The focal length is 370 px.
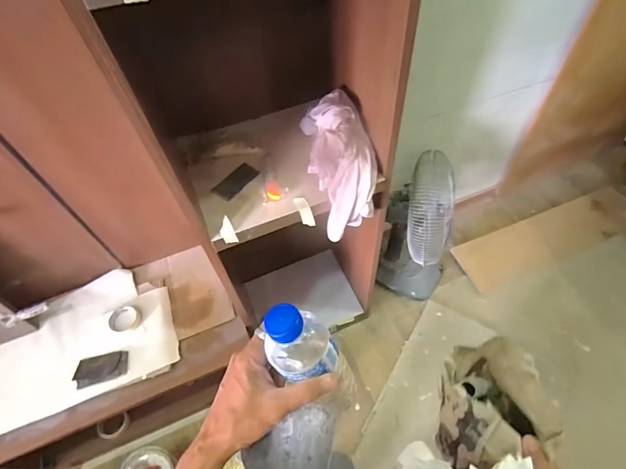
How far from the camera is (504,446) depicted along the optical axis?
385 mm

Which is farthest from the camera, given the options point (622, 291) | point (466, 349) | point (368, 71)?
point (622, 291)

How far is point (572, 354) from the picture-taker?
136.4 centimetres

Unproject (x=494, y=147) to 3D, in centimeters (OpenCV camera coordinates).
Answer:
(73.5, -35.2, 146.7)

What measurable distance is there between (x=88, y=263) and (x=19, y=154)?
45.4 centimetres

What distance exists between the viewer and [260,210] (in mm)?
802

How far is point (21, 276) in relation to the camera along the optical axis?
107.7cm

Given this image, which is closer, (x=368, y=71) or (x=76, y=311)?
(x=368, y=71)

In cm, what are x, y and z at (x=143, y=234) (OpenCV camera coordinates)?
(-50.9, 0.0, 116.0)

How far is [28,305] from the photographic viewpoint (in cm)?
112.3

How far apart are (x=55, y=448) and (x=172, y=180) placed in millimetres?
1113

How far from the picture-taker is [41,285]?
1.13 m

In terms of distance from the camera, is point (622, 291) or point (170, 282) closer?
point (170, 282)

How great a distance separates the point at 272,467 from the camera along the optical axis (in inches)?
14.11

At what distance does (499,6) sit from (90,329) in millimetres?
1603

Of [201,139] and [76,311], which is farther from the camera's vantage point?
[76,311]

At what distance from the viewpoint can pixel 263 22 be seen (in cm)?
85.4

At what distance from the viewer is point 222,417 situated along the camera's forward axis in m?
0.34

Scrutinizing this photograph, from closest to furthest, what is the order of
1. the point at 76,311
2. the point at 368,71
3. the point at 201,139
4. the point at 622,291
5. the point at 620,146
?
1. the point at 368,71
2. the point at 201,139
3. the point at 76,311
4. the point at 622,291
5. the point at 620,146

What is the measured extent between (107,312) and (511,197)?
1.71 meters

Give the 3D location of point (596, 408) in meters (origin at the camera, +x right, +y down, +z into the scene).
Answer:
(1.024, 0.629, 1.291)

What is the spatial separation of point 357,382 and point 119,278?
859 millimetres

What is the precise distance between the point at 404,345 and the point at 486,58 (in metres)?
1.08
